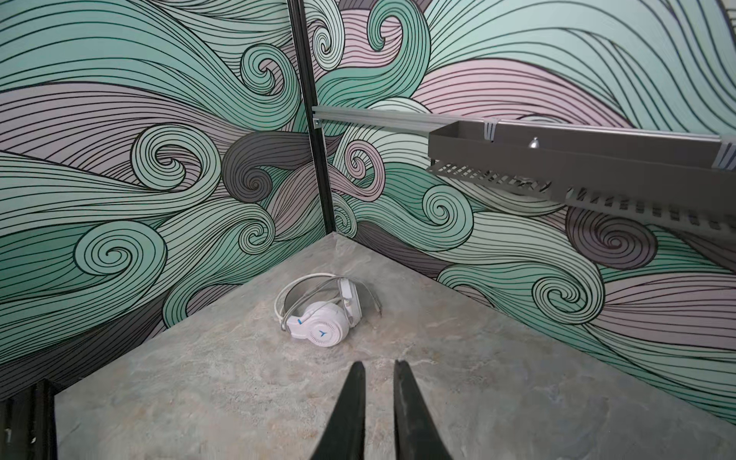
the white headphones at (326, 321) depth: 51cm
the white headphones at (326, 321) offset left or right: 10cm left
